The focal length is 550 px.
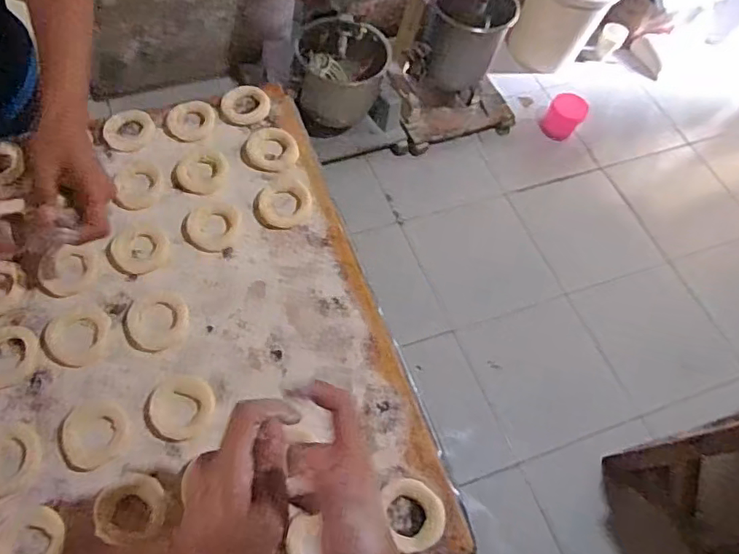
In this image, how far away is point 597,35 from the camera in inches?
88.54

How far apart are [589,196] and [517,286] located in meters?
0.38

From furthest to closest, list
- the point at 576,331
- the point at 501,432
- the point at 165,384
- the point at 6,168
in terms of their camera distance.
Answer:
1. the point at 576,331
2. the point at 501,432
3. the point at 6,168
4. the point at 165,384

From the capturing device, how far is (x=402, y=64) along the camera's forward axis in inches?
73.69

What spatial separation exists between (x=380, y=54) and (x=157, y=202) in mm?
1315

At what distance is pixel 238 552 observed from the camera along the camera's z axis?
345 millimetres

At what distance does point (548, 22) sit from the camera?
2.15 metres

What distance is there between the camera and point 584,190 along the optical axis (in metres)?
1.98

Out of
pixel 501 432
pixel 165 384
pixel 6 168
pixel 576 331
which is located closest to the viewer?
pixel 165 384

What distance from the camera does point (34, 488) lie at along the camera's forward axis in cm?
46.0

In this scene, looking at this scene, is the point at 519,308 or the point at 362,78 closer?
the point at 362,78

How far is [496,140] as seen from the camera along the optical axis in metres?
2.20

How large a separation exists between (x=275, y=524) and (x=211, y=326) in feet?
0.86

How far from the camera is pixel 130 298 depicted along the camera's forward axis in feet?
1.84

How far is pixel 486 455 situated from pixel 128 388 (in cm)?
132.7

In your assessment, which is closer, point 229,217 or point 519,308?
point 229,217

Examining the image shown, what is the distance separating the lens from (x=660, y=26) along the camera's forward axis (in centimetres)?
233.0

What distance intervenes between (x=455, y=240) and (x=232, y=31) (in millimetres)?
1065

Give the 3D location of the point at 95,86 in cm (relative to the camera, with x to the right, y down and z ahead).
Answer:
(-91.7, -63.4, 172.0)

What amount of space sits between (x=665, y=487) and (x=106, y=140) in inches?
59.24

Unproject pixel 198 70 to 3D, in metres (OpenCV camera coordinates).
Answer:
(-0.611, -0.731, 1.877)

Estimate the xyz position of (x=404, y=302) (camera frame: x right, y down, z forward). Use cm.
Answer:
(11.2, 9.2, 201.2)

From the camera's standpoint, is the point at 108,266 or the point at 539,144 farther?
the point at 539,144
